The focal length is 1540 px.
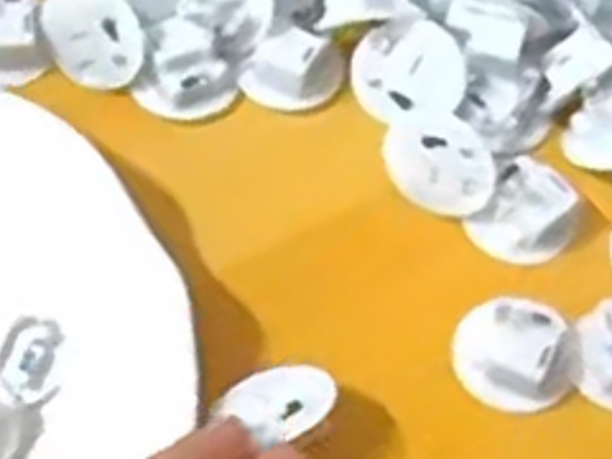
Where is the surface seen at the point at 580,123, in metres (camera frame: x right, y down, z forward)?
(0.077, -0.030, 0.445)

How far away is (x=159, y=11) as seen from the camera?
45.7cm

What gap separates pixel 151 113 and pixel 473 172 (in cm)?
9.4

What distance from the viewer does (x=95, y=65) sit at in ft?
1.463

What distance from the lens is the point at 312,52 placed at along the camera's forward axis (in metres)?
0.447

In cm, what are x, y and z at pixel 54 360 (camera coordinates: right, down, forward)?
(-6.6, 3.4, 39.9)

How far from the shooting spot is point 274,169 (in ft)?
1.478

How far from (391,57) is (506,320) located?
8.9 cm

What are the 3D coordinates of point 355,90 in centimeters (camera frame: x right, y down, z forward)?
(1.4, -4.1, 45.5)

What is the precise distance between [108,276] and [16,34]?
0.281 feet

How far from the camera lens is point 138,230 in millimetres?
408

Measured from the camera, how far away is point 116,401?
0.392 m

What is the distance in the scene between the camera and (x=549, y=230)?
433mm

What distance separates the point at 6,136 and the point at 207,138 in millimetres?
60

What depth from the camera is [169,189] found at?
43.8cm

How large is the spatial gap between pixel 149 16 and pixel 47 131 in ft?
0.192

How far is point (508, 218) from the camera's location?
430mm
